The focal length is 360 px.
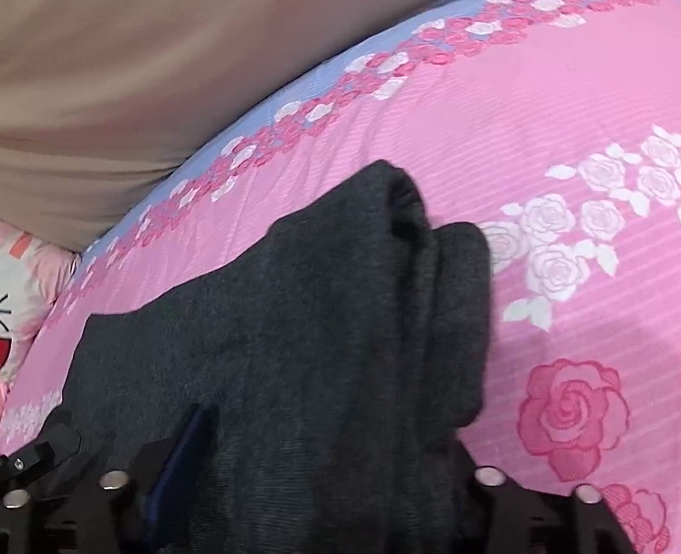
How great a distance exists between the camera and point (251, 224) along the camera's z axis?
264mm

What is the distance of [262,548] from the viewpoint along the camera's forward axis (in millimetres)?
80

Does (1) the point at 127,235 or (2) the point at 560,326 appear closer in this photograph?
(2) the point at 560,326

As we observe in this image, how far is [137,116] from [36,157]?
9.01 inches

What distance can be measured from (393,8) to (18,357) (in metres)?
0.955

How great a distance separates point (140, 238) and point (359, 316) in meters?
0.418

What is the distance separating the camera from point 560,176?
13.9 centimetres

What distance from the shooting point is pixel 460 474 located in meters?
0.083

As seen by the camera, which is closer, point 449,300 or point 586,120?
point 449,300

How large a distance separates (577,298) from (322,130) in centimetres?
25.4

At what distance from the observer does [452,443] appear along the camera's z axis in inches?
3.71

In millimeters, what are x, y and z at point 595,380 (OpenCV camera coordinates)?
(80, 29, 89)

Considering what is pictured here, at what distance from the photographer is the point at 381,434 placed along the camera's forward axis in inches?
3.70

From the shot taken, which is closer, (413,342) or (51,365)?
(413,342)

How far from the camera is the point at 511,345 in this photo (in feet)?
0.367

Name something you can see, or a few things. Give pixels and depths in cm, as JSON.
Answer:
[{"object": "pants", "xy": [303, 353], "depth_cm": 12.2}]

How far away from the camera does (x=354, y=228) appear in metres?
0.137

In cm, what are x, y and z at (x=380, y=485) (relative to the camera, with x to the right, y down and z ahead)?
(1.2, 5.4, 8.4)
